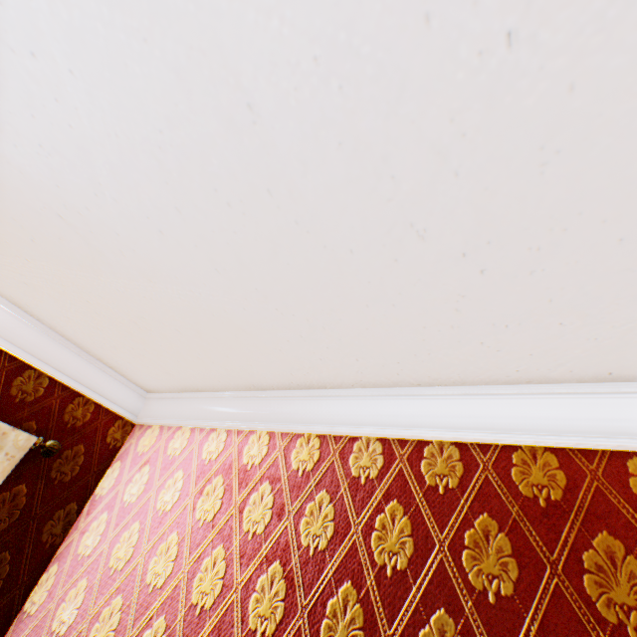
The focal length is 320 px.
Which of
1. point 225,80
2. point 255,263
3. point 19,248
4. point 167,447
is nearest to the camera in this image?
point 225,80

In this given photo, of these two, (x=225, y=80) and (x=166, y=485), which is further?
(x=166, y=485)

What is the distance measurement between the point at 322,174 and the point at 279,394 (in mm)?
1429

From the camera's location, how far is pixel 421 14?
1.98ft

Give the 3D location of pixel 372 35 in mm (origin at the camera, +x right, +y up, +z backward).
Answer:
(110, 572, -644)

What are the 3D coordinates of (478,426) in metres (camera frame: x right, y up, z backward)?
(0.71, -0.48, -1.42)

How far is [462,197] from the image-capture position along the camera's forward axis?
84cm

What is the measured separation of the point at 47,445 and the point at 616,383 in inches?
120

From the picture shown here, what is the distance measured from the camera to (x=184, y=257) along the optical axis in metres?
1.28

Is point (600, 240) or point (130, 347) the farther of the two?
point (130, 347)

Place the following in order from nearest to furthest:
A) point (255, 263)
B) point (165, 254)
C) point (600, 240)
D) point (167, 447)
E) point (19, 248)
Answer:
point (600, 240) → point (255, 263) → point (165, 254) → point (19, 248) → point (167, 447)

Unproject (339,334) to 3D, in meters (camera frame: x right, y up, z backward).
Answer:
(0.10, -0.07, -1.42)

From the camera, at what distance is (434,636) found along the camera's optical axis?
1.09 m

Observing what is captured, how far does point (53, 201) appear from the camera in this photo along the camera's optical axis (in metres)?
1.22

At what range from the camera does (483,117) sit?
70cm

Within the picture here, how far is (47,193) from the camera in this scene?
1192 millimetres

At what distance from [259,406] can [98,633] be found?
1.34 meters

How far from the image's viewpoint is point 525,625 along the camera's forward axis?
1016mm

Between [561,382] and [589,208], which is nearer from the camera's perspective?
[589,208]

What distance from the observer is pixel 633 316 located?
39.1 inches

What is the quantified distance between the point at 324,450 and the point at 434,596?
0.75m

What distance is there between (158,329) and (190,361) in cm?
31

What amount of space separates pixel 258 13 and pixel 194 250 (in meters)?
0.77
